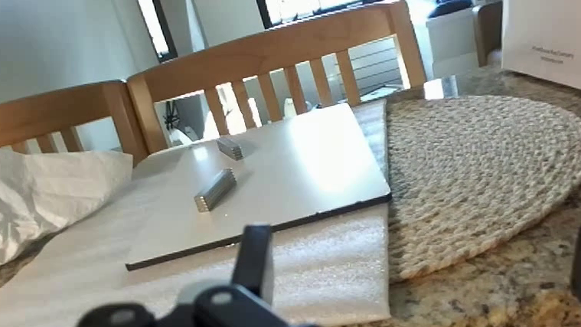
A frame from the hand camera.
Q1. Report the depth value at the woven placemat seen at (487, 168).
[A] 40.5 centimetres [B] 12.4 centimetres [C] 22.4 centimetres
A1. [A]

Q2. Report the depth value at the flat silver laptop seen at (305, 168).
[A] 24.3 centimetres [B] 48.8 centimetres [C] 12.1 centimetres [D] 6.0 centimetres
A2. [B]

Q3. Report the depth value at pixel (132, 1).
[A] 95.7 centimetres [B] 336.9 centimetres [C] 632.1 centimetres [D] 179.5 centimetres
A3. [B]

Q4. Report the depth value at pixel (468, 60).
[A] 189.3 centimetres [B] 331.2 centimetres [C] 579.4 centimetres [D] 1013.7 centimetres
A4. [B]

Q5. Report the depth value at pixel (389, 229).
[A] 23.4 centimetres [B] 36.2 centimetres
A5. [B]

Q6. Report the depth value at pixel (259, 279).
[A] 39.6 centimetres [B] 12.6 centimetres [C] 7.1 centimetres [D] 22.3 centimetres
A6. [B]

